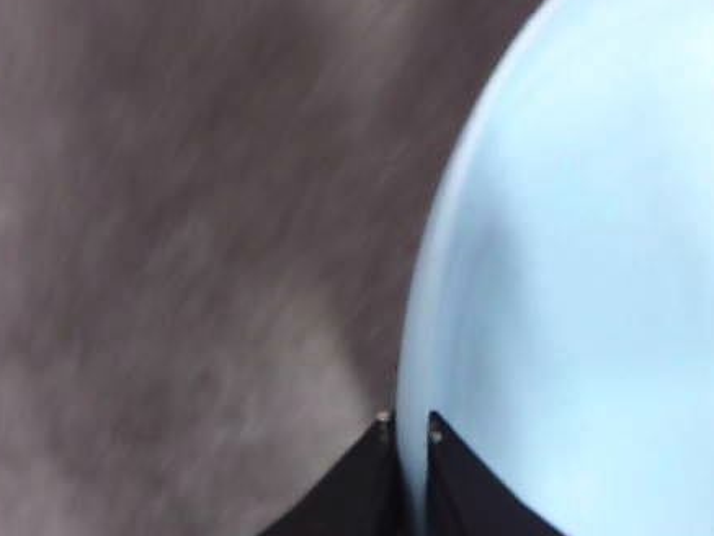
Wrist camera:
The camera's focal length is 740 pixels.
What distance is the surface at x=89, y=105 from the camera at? 0.191 meters.
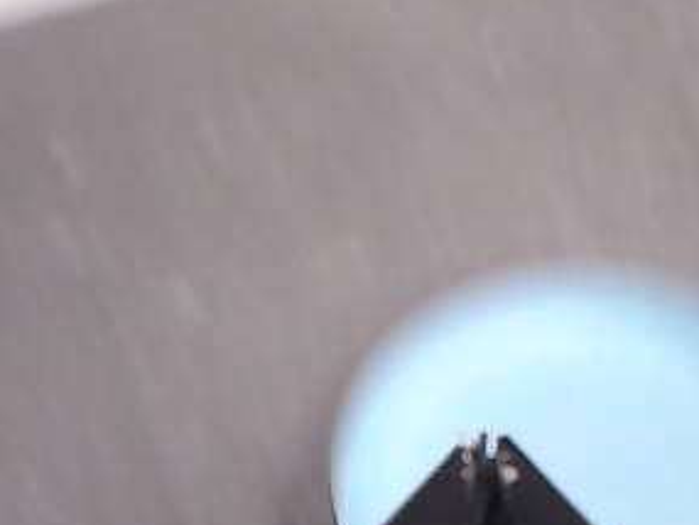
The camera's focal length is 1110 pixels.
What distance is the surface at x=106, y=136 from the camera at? 0.700 meters.
